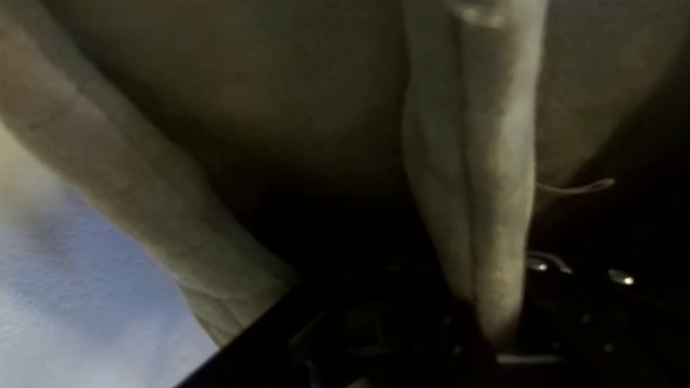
What's the range from the camera to the surface at 82,285, in inches?
26

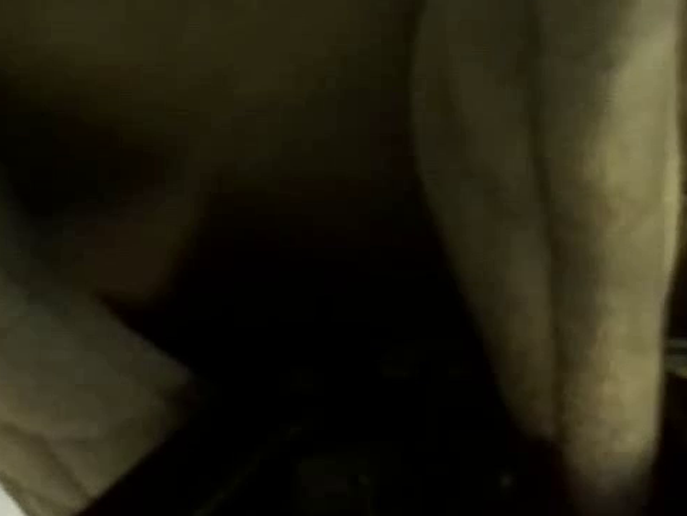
What's the range from the camera to the surface at 619,342, in inches?
4

